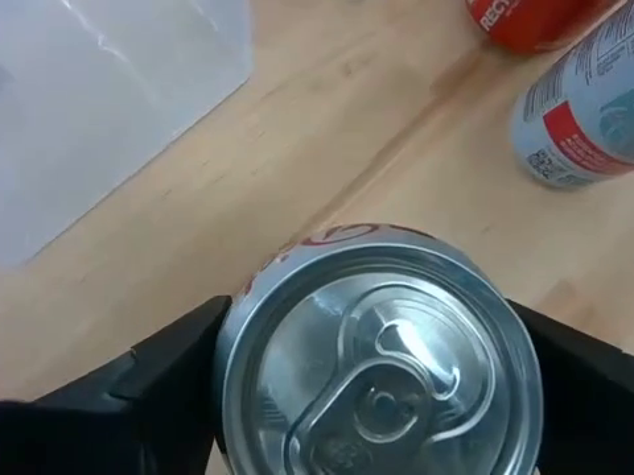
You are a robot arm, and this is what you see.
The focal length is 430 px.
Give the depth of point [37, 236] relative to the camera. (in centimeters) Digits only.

18.6

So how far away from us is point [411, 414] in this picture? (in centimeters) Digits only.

7.7

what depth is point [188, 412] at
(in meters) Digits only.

0.076

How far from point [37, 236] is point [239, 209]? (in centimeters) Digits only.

8.8

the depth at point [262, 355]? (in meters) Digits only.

0.079

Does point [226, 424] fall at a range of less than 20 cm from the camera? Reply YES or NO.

YES

